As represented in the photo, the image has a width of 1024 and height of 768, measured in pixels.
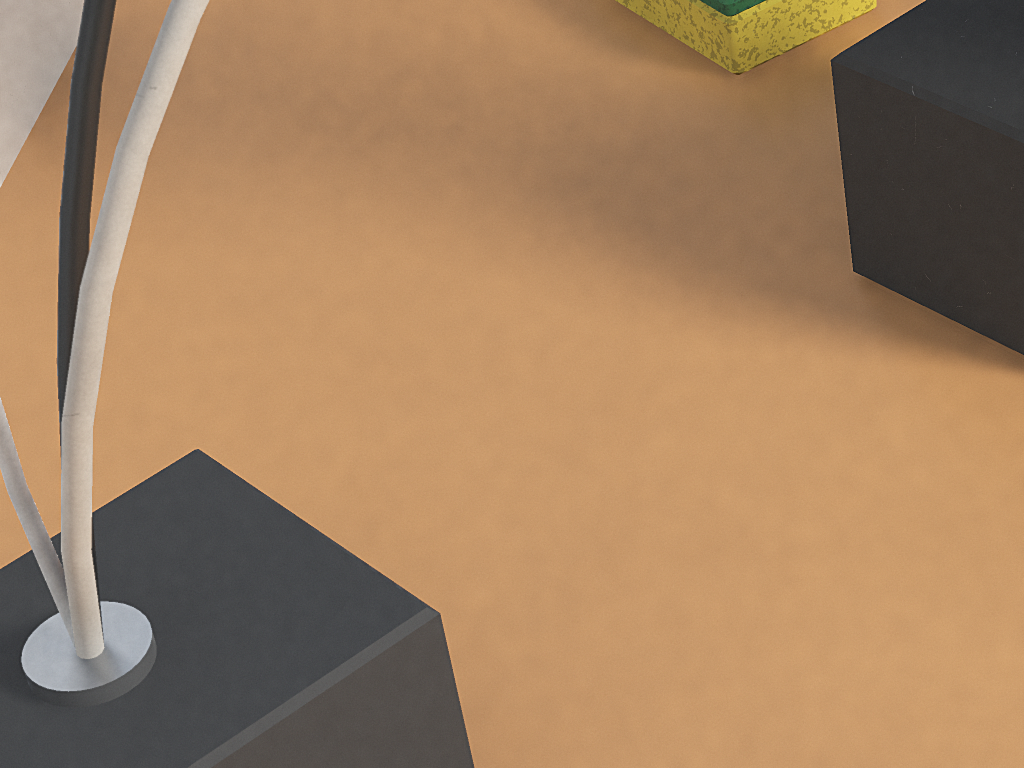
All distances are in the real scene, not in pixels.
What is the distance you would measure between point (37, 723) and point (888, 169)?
300 mm

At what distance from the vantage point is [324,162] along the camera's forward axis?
3.240ft

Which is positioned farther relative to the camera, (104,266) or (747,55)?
(747,55)

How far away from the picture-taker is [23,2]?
3.371ft

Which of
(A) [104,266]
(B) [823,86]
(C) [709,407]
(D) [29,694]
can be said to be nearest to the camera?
(A) [104,266]

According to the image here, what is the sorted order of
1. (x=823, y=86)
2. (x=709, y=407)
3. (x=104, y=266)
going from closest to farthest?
(x=104, y=266)
(x=709, y=407)
(x=823, y=86)

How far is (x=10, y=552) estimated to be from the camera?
2.791ft

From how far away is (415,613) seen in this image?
2.284 feet

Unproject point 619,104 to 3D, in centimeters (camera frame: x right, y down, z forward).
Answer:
(3.4, -8.9, 98.8)

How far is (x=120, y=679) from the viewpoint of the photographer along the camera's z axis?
68.7 centimetres

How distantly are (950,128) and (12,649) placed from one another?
289mm

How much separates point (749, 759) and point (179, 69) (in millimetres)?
243

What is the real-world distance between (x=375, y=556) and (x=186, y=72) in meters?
0.279

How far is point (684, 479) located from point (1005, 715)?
127 mm

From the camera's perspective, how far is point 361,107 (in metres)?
1.011

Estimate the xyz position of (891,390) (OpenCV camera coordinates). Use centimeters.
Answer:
(10.4, 0.2, 84.8)

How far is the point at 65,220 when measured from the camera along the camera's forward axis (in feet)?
2.086

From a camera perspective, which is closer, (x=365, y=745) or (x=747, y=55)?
(x=365, y=745)

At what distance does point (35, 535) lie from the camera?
685 millimetres

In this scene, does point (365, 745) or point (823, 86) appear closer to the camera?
point (365, 745)

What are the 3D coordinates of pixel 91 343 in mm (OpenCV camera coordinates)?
(-84, -8, 621)

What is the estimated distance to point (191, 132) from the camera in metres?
1.015
